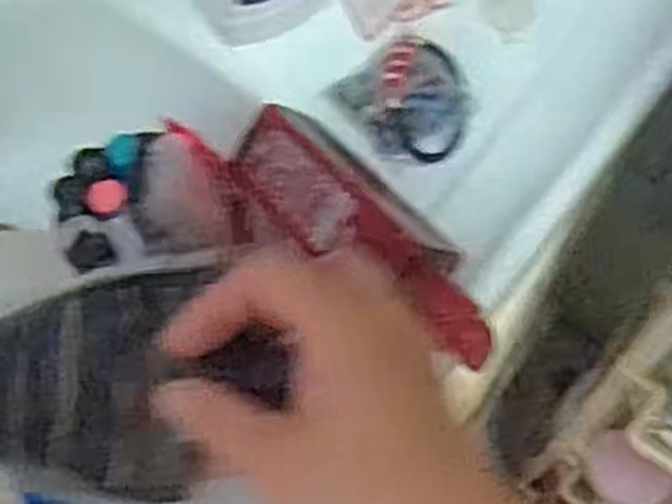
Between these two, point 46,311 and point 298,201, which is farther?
point 298,201

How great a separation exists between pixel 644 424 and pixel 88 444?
38.2 cm

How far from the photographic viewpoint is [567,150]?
51.1 centimetres

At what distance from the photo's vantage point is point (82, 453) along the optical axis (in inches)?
14.82

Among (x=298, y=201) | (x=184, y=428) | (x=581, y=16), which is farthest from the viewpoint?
(x=581, y=16)

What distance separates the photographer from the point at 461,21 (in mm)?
558

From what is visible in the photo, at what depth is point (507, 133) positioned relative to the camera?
0.526m

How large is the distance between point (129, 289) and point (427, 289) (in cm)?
13.6

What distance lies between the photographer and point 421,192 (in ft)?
1.706

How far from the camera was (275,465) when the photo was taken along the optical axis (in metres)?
0.303

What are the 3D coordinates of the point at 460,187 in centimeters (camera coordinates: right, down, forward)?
(6.7, -3.5, 51.8)

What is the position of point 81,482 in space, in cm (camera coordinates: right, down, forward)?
(-9.6, 8.8, 37.6)

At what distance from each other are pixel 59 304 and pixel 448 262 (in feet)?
0.575

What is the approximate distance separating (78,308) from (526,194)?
238 mm

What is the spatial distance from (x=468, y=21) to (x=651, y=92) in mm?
115

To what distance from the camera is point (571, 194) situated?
0.495 metres

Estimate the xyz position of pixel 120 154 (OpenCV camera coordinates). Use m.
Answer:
(-0.111, -0.051, 0.522)

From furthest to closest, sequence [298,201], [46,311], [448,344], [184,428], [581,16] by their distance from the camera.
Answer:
[581,16] > [298,201] > [448,344] > [46,311] > [184,428]

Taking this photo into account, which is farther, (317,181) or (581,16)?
(581,16)

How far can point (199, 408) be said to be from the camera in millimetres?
326

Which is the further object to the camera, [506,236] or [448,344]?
[506,236]

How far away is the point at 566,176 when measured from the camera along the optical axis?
0.503 m

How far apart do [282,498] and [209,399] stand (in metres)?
0.045
